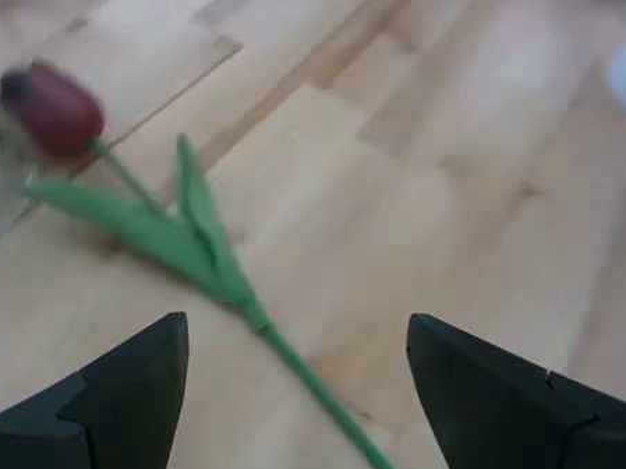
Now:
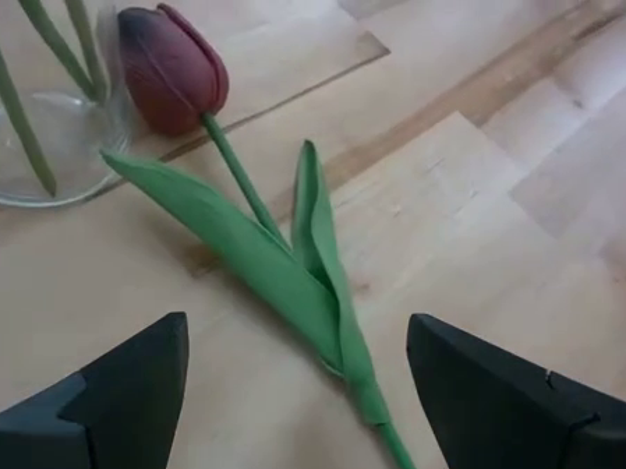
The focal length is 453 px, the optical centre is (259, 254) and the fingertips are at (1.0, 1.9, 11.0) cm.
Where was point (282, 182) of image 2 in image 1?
[165, 174]
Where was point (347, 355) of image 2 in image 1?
[230, 285]
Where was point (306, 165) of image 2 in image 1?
[181, 159]
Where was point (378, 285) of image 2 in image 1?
[253, 230]
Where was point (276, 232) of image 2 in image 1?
[165, 214]
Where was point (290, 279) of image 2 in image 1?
[181, 245]
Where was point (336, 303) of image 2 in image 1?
[211, 250]
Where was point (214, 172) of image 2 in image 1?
[109, 179]
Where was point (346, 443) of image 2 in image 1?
[244, 348]
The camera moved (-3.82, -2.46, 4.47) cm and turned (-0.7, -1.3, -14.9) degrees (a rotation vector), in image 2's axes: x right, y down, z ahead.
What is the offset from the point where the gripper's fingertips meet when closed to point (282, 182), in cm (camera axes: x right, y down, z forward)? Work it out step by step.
In image 1: (165, 174)
Lens distortion: small
With the camera's turn undone = (165, 174) rotated by (0.7, 1.3, 14.9) degrees = (200, 149)
Disparity in x = 200 − 282 = -82 px
Pixels from centre = 200 − 259 = -59 px
Depth = (focal length × move right − pixels from centre × move ahead) / disparity = (453 × (-3.82) − (-59) × 4.47) / (-82) = (-1730.46 − (-263.73)) / (-82) = -1466.73 / (-82) = 17.9 cm
Right of the camera = (x − centre x) × depth / focal length = (282 − 259) × 17.9 / 453 = 0.9 cm
Down from the camera = (y − centre y) × depth / focal length = (182 − 254) × 17.9 / 453 = -2.8 cm
From the fingertips = (right, down, depth) − fingertips = (0.9, -2.8, 17.9) − (1.0, 1.9, 11.0) = (-0.1, -4.7, 6.9) cm
Would the fingertips close on that exact spot? no
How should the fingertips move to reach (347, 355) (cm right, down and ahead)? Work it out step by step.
In image 1: (230, 285)
Lens distortion: small
With the camera's turn undone = (230, 285) rotated by (0.7, 1.3, 14.9) degrees = (234, 272)
Disparity in x = 234 − 347 = -113 px
Pixels from centre = 234 − 259 = -25 px
Depth = (focal length × move right − pixels from centre × move ahead) / disparity = (453 × (-3.82) − (-25) × 4.47) / (-113) = (-1730.46 − (-111.75)) / (-113) = -1618.71 / (-113) = 14.3 cm
Right of the camera = (x − centre x) × depth / focal length = (347 − 259) × 14.3 / 453 = 2.8 cm
Down from the camera = (y − centre y) × depth / focal length = (355 − 254) × 14.3 / 453 = 3.2 cm
From the fingertips = (right, down, depth) − fingertips = (2.8, 3.2, 14.3) − (1.0, 1.9, 11.0) = (1.8, 1.3, 3.3) cm
Would the fingertips close on that exact spot? no
